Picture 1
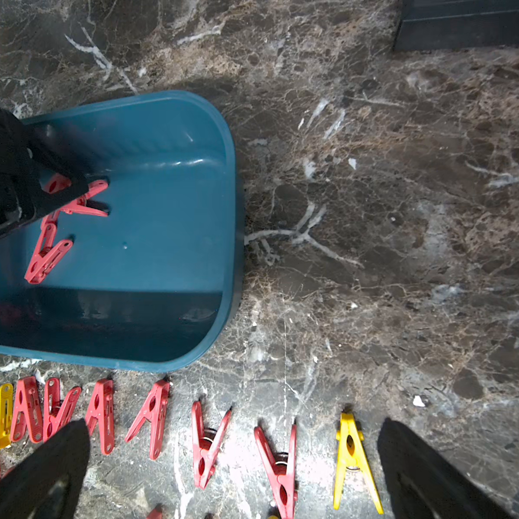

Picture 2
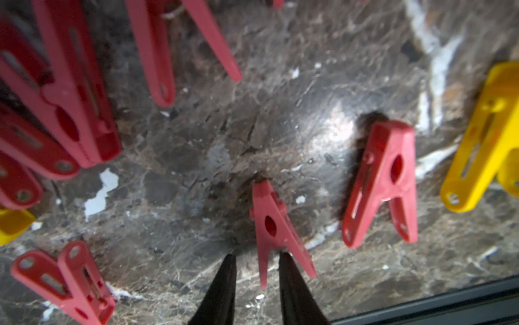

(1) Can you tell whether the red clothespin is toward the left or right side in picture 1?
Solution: Left.
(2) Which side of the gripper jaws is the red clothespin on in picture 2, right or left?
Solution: Right.
